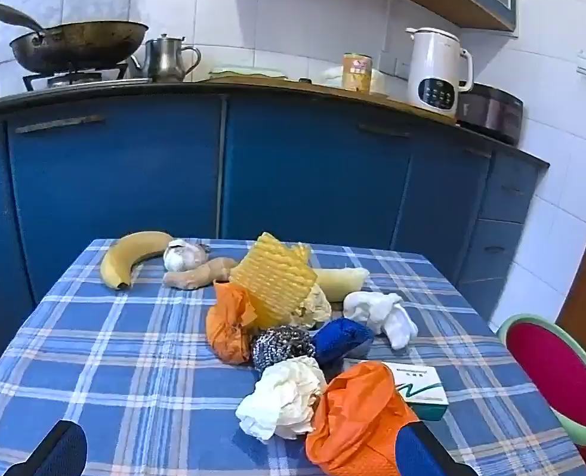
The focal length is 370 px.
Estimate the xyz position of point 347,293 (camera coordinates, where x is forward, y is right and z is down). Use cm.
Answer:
(40.3, 6.1, 6.0)

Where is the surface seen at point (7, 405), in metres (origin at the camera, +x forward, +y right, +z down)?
(0.203, -0.225, 0.122)

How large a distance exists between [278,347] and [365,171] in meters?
0.636

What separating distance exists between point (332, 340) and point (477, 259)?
113.1 centimetres

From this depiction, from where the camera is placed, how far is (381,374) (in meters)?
0.219

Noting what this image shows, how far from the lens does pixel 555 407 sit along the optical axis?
0.468m

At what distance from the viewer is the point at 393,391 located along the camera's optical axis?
206 mm

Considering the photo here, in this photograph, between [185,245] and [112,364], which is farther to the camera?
[185,245]

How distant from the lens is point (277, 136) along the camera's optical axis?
27.56 inches

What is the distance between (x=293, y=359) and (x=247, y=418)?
0.055 meters

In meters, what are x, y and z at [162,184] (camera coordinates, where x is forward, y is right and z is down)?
(0.630, -0.229, -0.102)

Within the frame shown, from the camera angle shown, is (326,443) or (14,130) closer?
(326,443)

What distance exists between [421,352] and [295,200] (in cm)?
47.6

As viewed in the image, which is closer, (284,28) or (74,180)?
(74,180)

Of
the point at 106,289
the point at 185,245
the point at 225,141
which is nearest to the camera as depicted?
the point at 106,289

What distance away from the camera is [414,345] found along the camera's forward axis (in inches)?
14.47

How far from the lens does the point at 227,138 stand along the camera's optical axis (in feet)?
2.157

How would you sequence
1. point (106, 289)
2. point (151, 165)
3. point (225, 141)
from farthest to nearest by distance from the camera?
point (225, 141), point (151, 165), point (106, 289)

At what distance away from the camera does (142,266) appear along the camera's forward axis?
1.492ft

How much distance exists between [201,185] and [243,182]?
83 millimetres

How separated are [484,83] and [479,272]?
86.0cm

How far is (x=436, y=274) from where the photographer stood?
560mm

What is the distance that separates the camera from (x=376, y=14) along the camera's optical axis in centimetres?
122.5
